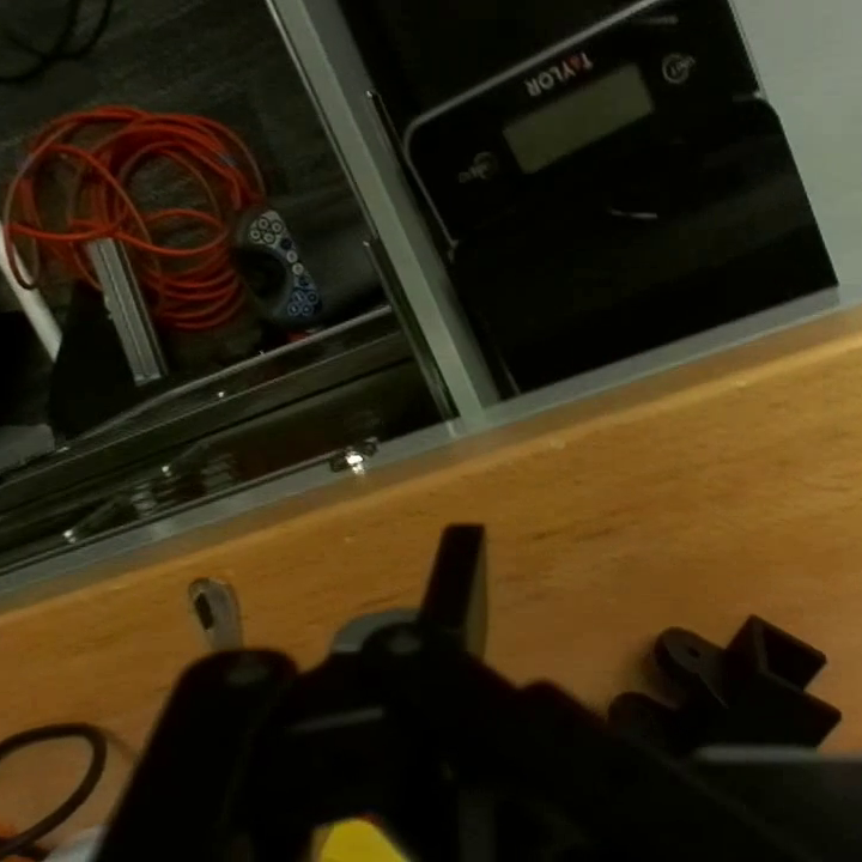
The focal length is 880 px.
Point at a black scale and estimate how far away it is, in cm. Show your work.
Position in the image: (599, 159)
Edge pixels: (421, 204), (757, 83)
Span in the image = sqrt((757 - 421)**2 + (204 - 83)**2) = 357 px
Physical span ~ 15.1 cm
Depth = focal length * physical span / span in the image = 880 * 15.1 / 357 = 37.2 cm
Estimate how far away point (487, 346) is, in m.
0.406
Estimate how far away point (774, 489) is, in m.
0.294
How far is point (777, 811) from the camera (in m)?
0.087
